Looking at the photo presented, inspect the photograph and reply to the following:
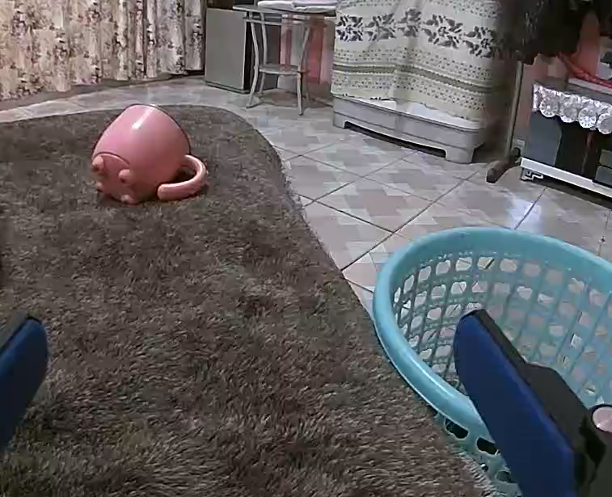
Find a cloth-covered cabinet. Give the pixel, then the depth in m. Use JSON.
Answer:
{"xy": [415, 51], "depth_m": 1.927}

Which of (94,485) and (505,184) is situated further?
(505,184)

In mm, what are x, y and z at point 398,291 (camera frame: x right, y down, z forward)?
(68, 33, 367)

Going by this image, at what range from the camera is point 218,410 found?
0.24 metres

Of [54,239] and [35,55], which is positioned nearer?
[54,239]

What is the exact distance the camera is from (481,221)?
1574 mm

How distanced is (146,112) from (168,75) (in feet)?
9.15

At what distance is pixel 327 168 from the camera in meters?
1.86

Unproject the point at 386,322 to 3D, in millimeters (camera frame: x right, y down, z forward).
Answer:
(50, 46, 306)

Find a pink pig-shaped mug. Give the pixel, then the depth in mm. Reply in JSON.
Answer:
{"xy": [145, 153], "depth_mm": 398}

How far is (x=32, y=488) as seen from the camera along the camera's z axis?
178mm

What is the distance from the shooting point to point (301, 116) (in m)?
2.44

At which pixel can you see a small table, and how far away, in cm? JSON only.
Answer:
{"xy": [285, 70], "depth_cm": 263.0}

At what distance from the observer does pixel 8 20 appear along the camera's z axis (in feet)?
6.68

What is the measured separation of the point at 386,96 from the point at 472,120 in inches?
15.63

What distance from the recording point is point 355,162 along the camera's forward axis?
6.365ft

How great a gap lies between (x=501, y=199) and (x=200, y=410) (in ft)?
5.60

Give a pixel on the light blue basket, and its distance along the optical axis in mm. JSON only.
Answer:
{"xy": [529, 332], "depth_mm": 445}

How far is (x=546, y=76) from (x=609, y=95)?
0.30 m

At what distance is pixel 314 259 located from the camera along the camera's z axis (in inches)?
14.66

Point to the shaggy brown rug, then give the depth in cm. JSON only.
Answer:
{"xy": [166, 364], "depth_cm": 25.9}

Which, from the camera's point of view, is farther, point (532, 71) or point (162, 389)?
point (532, 71)
